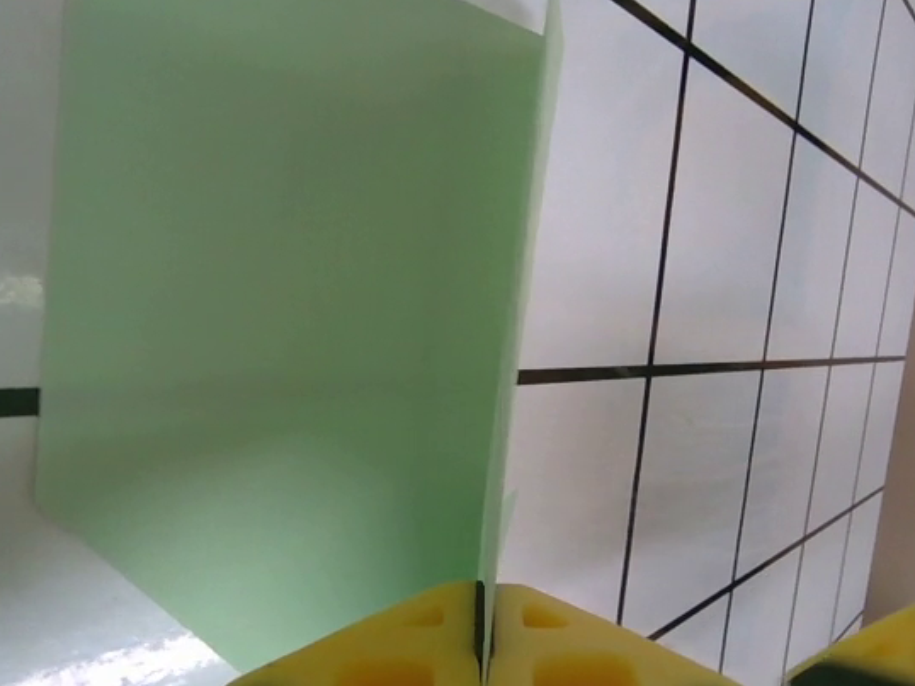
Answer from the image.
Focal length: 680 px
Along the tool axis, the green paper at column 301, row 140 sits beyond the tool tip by 2.1in.
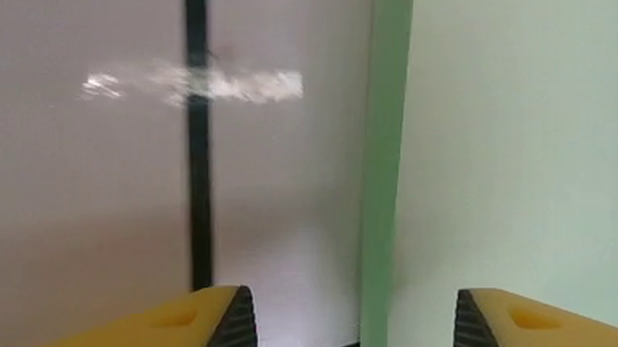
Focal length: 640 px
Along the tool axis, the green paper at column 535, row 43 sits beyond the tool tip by 2.1in.
